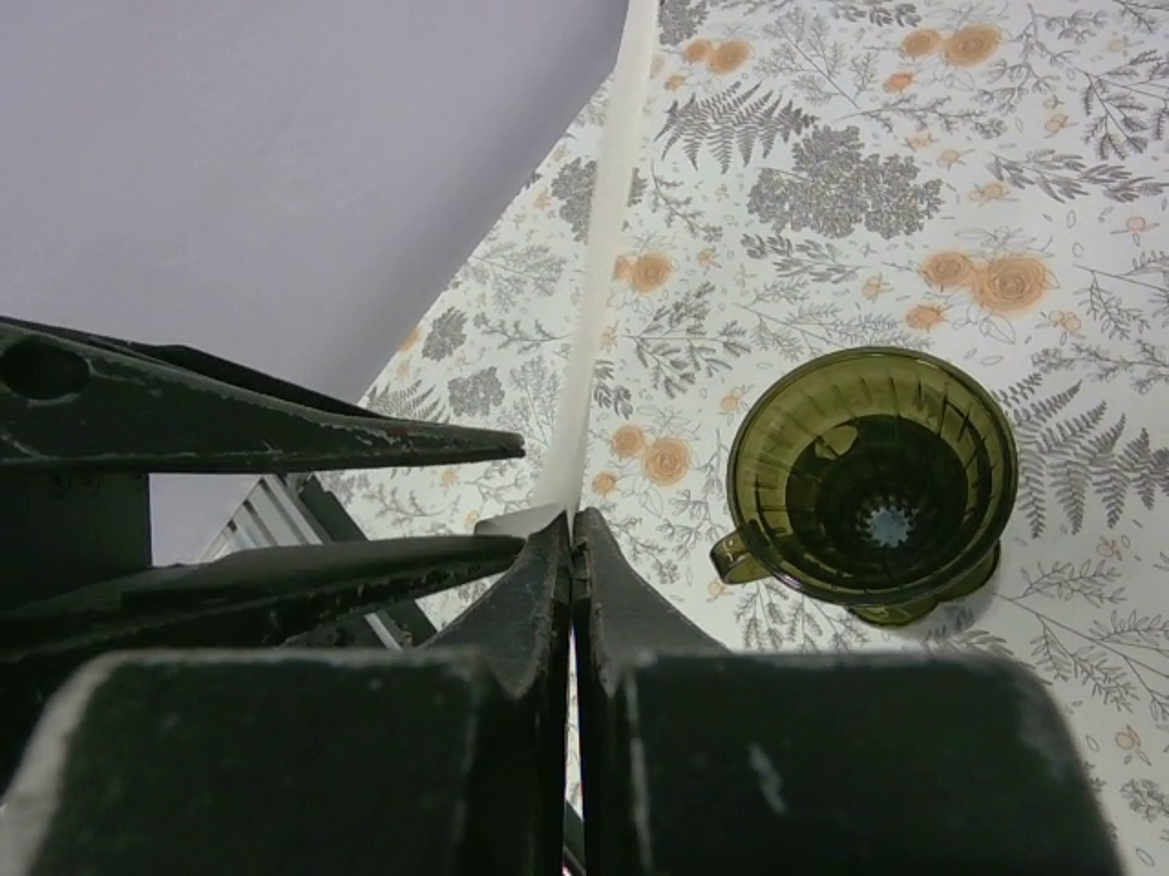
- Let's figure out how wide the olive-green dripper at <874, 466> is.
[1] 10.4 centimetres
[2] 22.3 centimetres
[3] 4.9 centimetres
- 1
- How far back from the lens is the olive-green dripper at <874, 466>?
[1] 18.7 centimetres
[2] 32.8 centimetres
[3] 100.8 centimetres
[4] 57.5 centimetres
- 2
